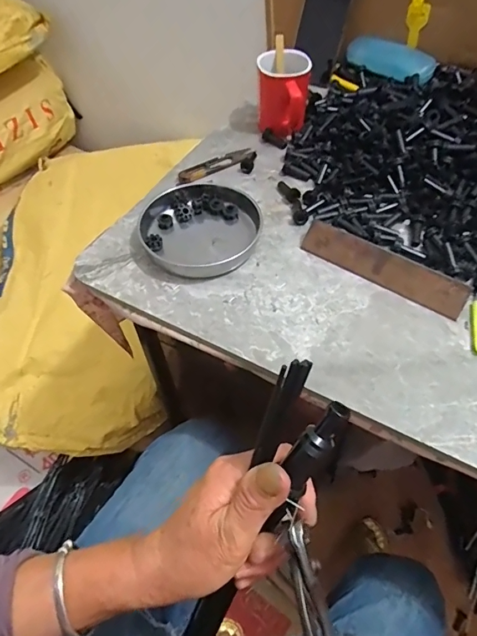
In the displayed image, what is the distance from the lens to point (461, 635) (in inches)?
37.08

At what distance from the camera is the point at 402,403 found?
390 millimetres

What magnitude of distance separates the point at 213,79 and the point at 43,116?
563mm

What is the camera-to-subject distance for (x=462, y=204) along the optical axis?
0.53m

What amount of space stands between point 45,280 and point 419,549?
3.621ft

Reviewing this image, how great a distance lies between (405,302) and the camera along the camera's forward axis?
458 mm

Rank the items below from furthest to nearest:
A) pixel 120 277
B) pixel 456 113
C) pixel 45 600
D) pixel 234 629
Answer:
pixel 234 629 > pixel 456 113 > pixel 120 277 > pixel 45 600

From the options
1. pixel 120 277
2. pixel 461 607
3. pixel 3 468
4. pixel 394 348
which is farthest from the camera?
pixel 3 468

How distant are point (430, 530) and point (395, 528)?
84mm

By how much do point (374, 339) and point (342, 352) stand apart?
3.7 cm

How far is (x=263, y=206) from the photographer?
1.832 feet

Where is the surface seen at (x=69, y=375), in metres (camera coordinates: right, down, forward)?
(-0.367, 0.126, 0.937)

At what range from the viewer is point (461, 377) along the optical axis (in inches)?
15.97

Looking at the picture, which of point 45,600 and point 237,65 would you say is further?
point 237,65

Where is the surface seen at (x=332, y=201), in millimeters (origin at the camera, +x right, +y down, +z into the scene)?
(118, -147, 542)

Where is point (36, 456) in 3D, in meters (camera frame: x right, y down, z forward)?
(-0.561, 0.385, 1.200)

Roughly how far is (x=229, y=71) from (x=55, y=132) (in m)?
0.59

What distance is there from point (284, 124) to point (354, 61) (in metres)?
0.24

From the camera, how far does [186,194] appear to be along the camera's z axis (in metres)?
0.56

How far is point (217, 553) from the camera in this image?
0.24 meters

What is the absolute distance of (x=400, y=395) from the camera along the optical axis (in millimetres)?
394

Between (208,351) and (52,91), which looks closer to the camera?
(208,351)
